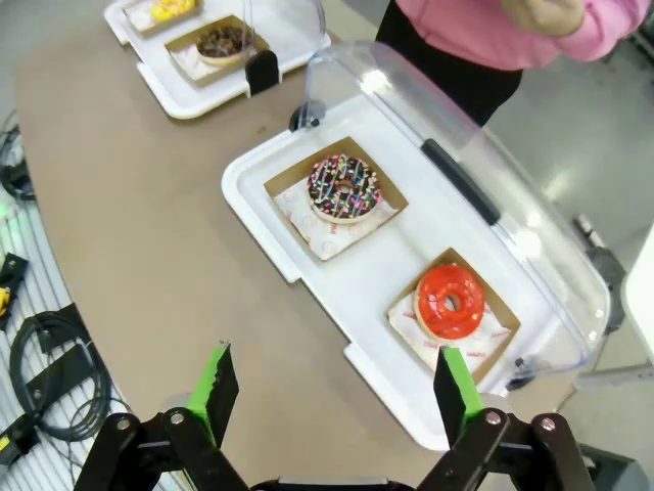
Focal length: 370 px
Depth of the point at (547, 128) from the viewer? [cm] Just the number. 191.3
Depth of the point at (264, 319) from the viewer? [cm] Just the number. 43.6
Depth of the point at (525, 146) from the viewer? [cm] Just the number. 183.2
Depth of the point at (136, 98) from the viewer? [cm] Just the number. 52.3
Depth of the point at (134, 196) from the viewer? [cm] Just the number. 46.8
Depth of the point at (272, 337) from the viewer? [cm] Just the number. 43.0
